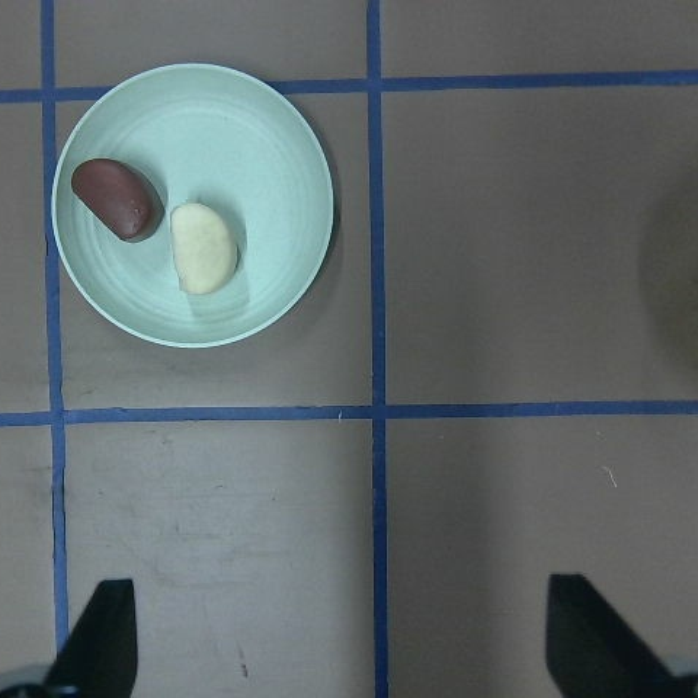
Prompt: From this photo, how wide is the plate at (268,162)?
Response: approx. 202 mm

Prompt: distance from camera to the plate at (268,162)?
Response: approx. 496 mm

